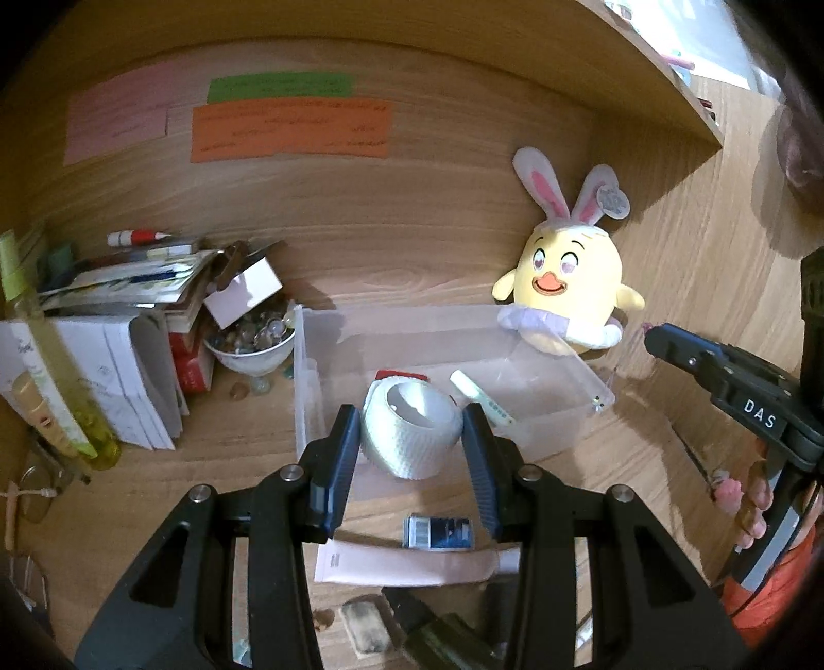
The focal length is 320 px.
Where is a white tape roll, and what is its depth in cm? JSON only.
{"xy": [410, 429], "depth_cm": 10.3}
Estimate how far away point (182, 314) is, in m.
0.212
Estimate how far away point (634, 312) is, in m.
0.363
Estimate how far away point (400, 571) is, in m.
0.160
